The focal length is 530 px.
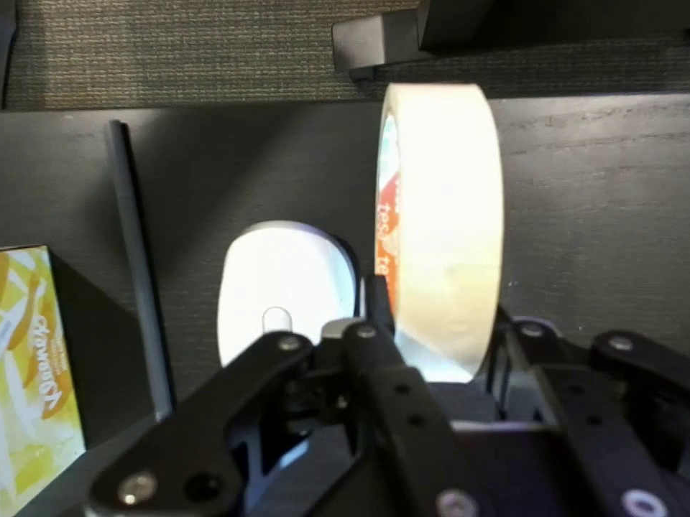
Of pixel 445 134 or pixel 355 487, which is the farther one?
pixel 445 134

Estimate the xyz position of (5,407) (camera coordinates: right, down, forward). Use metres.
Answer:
(-0.145, 0.064, 0.220)

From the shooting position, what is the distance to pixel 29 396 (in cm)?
23.7

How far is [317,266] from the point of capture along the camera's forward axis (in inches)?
8.76

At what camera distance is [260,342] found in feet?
0.400

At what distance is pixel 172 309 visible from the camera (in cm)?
26.4

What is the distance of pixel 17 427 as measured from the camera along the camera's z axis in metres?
0.227

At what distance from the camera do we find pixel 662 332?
24.6 cm

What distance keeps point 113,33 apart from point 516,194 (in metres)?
0.947

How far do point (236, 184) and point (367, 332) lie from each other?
0.148 metres

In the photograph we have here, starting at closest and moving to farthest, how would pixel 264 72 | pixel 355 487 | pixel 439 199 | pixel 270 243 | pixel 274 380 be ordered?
pixel 355 487, pixel 274 380, pixel 439 199, pixel 270 243, pixel 264 72

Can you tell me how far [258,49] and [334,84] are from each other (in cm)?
15.0

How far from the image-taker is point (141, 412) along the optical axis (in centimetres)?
27.2

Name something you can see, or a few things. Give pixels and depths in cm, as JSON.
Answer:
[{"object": "tape", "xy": [448, 200], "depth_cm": 13.8}, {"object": "slim dark rod", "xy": [137, 265], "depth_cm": 25.7}]

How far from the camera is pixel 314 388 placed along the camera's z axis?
118mm

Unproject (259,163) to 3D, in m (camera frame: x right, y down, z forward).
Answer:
(-0.041, -0.046, 0.251)

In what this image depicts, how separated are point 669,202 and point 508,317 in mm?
145
